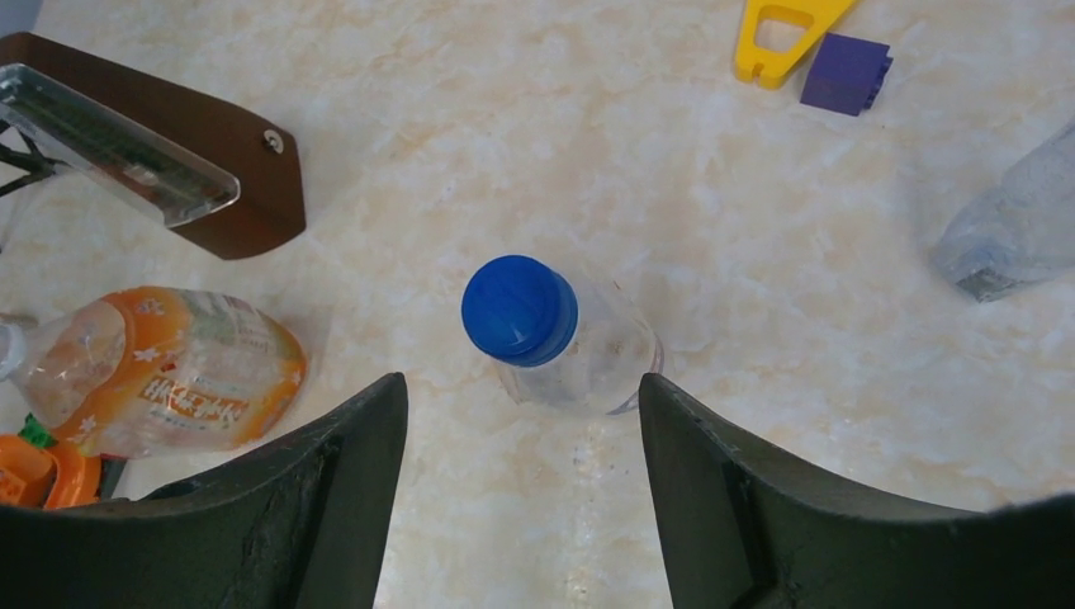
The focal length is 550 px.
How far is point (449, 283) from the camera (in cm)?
42.3
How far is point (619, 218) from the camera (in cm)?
39.4
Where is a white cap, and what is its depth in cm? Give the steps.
Position in the image: (13, 336)
Opposite edges: (13, 324), (13, 371)
Apparent size = 371 - 324 = 47 px
Actual size ~ 2.5 cm
Distance from the camera = focal length * actual size / apparent size = 550 * 2.5 / 47 = 29.3 cm
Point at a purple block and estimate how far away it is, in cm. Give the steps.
Position in the image: (852, 62)
Opposite edges: (812, 66), (882, 83)
Apparent size = sqrt((882 - 812)**2 + (83 - 66)**2) = 72 px
Actual size ~ 4.2 cm
Distance from the camera = focal length * actual size / apparent size = 550 * 4.2 / 72 = 32.1 cm
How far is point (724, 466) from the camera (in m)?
0.085
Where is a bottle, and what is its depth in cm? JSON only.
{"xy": [166, 371], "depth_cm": 33.4}
